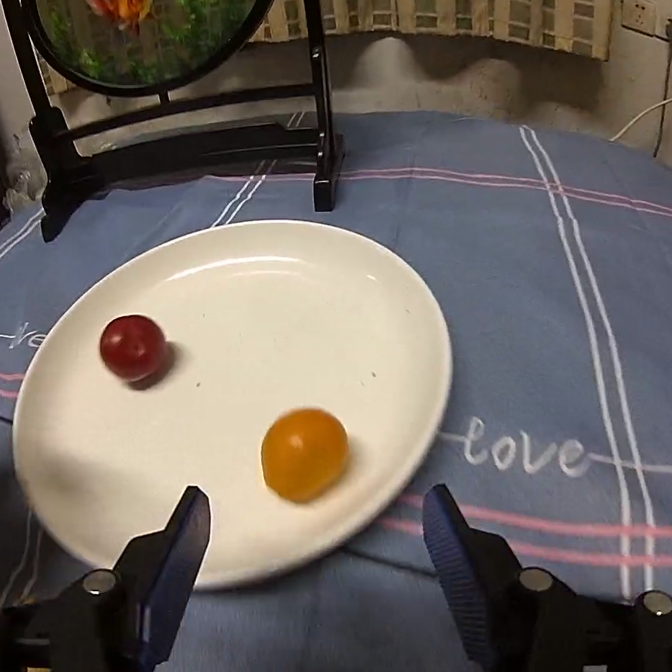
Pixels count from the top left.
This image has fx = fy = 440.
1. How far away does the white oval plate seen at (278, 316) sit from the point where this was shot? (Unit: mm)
About 284 mm
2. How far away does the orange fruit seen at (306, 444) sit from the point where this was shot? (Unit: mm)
About 182 mm
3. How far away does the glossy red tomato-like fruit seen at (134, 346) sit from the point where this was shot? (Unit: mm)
About 234 mm
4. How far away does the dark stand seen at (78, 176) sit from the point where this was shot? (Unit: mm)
About 458 mm
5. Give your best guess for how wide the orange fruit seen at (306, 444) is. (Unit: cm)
About 4.3 cm
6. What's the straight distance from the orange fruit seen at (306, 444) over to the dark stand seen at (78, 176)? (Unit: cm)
About 49.7 cm
